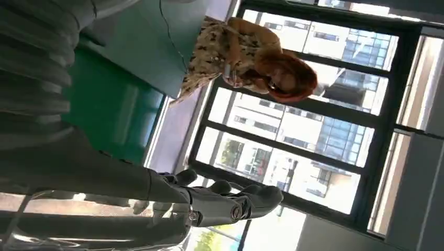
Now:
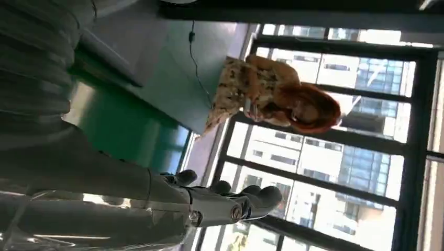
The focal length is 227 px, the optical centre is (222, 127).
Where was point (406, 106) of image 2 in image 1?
[385, 80]
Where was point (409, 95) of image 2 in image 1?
[389, 70]
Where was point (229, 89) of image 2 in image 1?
[209, 52]
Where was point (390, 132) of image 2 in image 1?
[368, 105]
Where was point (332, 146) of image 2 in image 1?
[314, 116]
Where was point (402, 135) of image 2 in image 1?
[378, 108]
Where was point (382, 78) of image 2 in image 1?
[368, 51]
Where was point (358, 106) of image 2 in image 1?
[342, 78]
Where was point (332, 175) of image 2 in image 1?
[311, 143]
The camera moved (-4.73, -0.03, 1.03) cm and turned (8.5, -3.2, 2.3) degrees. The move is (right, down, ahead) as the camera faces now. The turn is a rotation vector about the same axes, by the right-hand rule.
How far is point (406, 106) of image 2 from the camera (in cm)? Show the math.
Same point in image 1: (385, 80)
Lens distortion: small
Corrected for the turn = (385, 80) rotated by (-8.5, 3.2, -2.3) degrees = (400, 106)
Parallax in x = 400 - 406 = -6 px, too small to triangulate
Depth ≈ 228.1 cm
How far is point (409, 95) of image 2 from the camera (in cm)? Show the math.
Same point in image 1: (389, 70)
Lens distortion: small
Corrected for the turn = (389, 70) rotated by (-8.5, 3.2, -2.3) degrees = (402, 96)
Parallax in x = 402 - 409 = -7 px, too small to triangulate
Depth ≈ 229.0 cm
